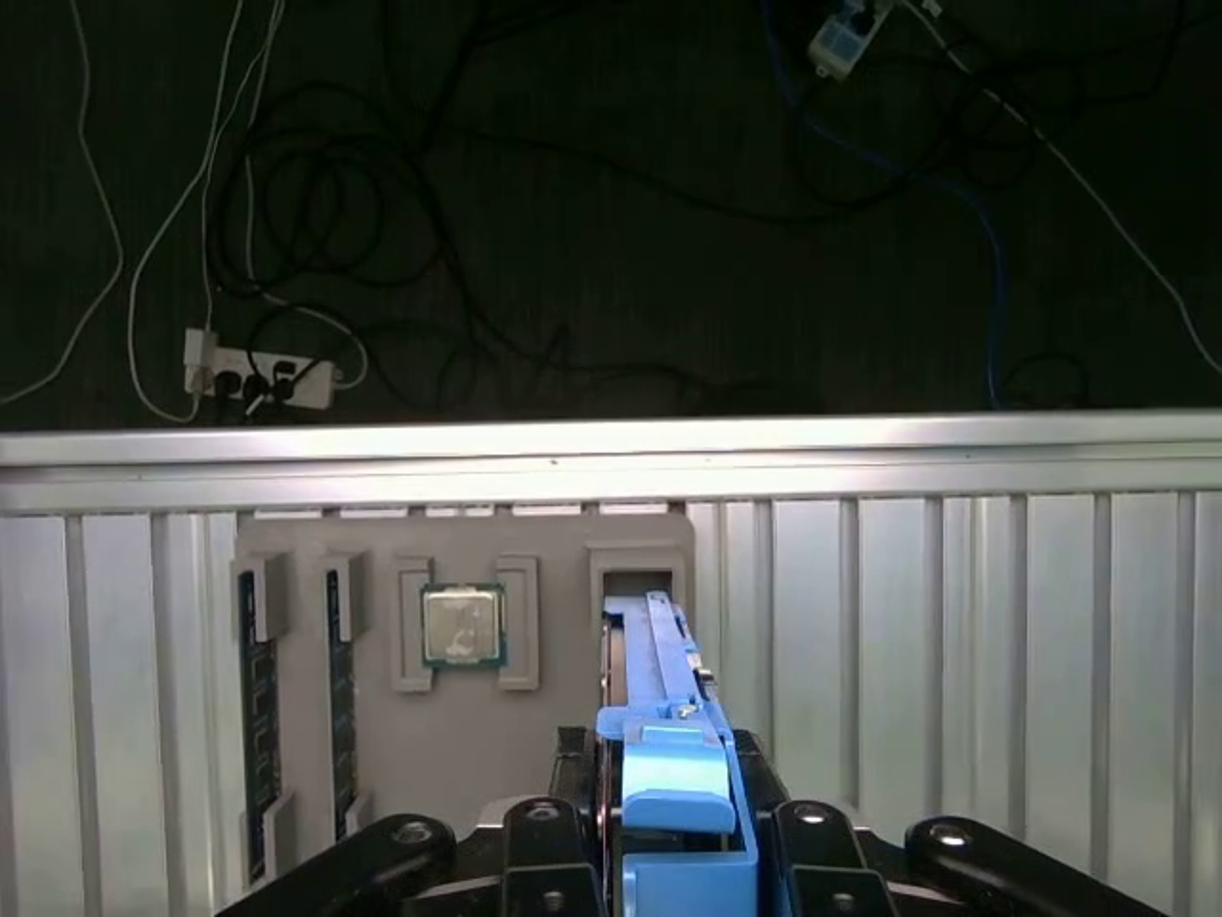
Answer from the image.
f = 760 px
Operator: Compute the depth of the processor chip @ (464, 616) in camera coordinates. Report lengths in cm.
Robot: 33.1cm
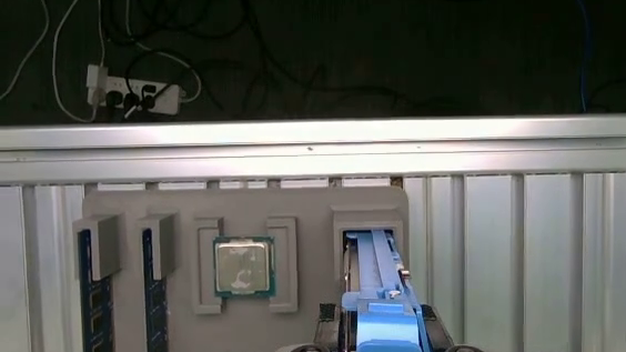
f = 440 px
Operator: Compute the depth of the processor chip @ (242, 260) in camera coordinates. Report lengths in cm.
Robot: 26.8cm
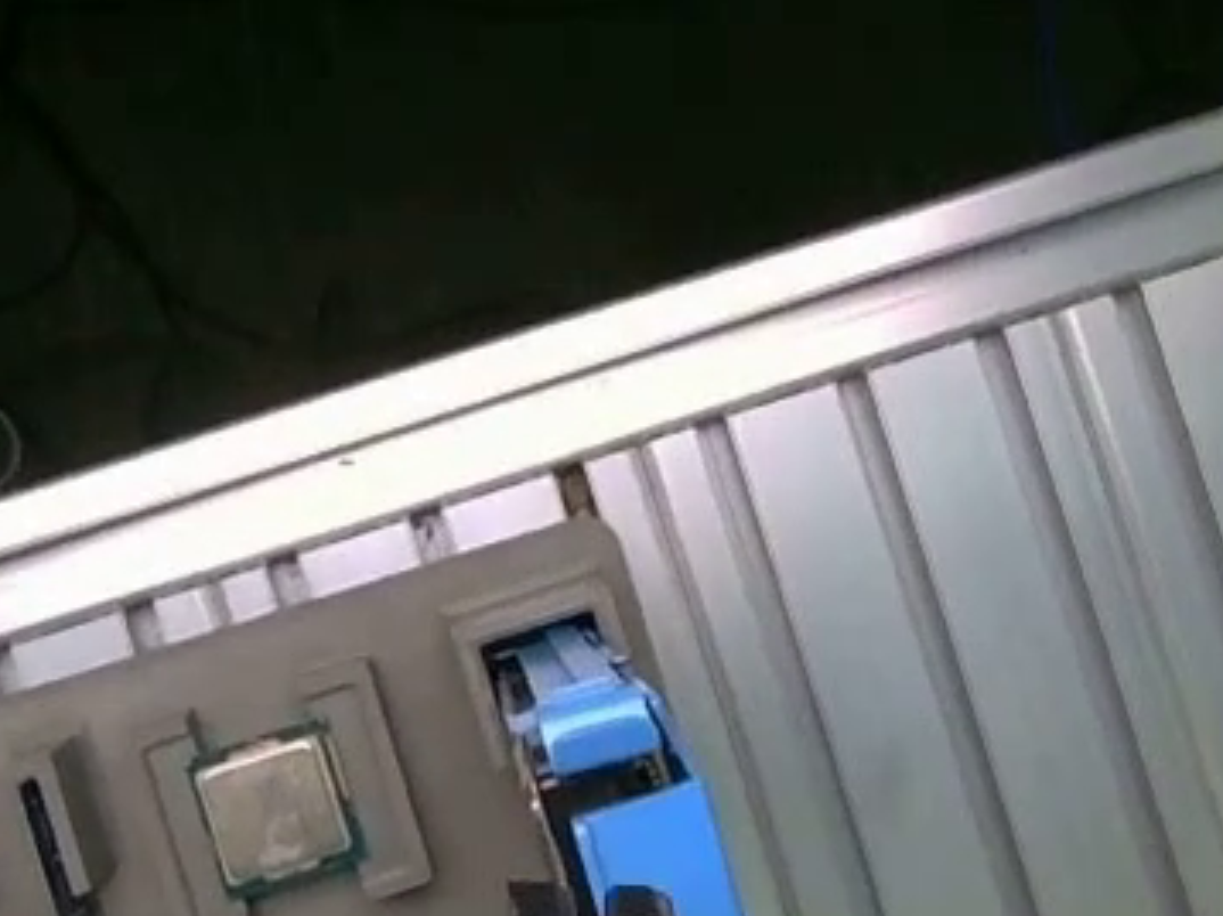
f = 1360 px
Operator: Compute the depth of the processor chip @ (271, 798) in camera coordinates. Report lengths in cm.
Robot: 33.7cm
